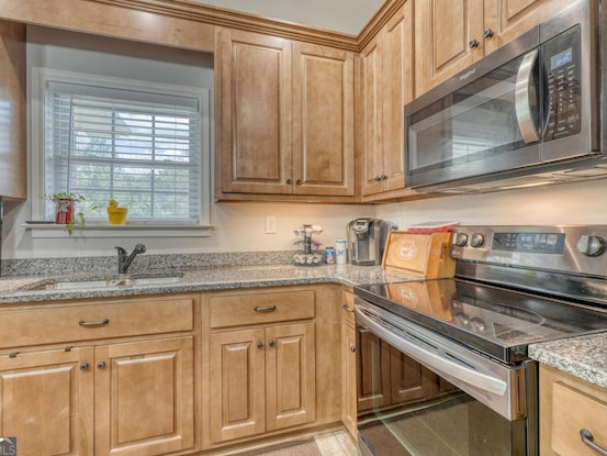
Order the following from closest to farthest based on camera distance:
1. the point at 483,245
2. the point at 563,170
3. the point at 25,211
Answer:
1. the point at 563,170
2. the point at 483,245
3. the point at 25,211

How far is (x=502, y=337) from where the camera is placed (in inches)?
32.6

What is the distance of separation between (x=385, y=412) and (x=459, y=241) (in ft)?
2.83

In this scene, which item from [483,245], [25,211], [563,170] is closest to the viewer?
[563,170]

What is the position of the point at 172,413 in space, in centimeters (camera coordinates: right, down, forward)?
(-61, 86, 154)

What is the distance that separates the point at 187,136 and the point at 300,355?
1.57 meters

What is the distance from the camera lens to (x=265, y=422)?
168 centimetres

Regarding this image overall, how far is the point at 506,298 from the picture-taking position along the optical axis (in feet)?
4.13

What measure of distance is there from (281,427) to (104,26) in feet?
7.58

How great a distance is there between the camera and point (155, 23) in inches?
71.9

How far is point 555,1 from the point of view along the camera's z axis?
1.01 m

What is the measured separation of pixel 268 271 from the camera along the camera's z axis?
1.97 metres

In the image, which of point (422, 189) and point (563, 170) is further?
point (422, 189)

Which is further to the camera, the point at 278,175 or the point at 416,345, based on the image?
the point at 278,175

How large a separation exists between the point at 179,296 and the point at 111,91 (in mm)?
1423

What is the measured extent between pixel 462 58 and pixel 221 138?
126cm

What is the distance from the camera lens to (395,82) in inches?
71.1

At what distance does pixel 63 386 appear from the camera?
1.38m

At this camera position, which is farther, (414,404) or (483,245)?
(483,245)

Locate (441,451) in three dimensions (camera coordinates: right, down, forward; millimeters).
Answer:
(422, 682, 1027)

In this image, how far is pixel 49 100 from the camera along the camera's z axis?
6.38 feet

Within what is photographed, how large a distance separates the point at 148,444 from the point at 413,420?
119 cm

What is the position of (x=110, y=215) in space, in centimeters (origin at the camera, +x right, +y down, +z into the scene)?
(-116, -7, 196)
